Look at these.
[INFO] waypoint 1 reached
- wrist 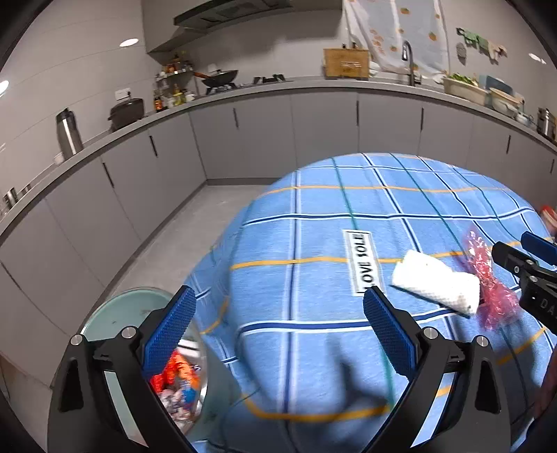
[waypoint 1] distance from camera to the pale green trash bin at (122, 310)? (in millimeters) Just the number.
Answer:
242
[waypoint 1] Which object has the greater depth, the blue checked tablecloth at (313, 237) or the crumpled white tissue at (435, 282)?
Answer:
blue checked tablecloth
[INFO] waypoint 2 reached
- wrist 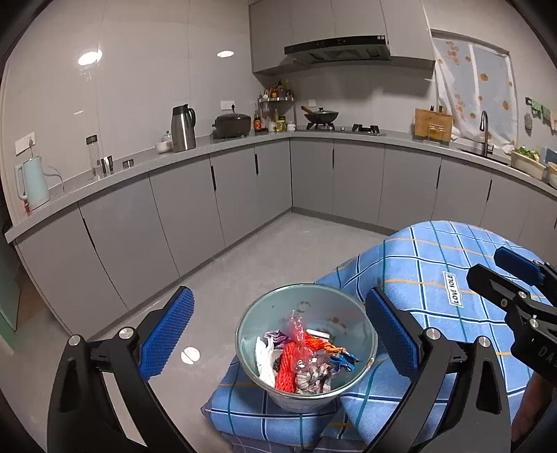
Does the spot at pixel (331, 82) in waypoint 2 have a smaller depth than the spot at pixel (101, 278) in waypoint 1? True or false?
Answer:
false
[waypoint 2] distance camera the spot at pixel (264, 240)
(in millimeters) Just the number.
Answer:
1681
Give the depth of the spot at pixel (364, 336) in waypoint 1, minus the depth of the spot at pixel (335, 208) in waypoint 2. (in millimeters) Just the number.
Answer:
-1638
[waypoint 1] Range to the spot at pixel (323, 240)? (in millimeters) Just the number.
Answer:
253
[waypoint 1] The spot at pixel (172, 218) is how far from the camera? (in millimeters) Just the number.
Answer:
1464
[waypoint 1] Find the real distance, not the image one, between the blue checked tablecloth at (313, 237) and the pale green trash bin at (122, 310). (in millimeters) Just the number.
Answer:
299
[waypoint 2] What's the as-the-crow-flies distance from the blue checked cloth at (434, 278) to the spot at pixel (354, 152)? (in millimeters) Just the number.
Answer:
1349
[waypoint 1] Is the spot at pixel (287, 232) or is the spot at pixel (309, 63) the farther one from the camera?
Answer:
spot at pixel (309, 63)
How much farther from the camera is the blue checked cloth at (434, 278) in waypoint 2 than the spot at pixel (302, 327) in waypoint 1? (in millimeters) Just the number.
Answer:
168
